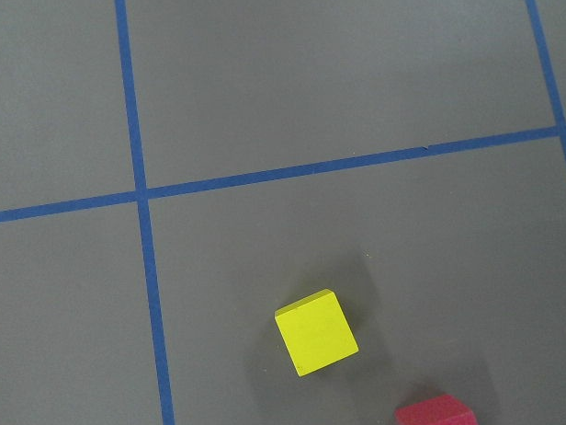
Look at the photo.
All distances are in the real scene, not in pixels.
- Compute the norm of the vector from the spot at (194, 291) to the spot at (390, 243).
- About 18.2 centimetres
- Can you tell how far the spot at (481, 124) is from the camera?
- About 40.1 centimetres
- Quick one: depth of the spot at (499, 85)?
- About 40.6 centimetres
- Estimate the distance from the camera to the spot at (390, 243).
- About 38.7 centimetres
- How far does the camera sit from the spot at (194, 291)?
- About 38.1 centimetres
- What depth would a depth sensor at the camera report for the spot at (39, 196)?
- About 39.0 centimetres
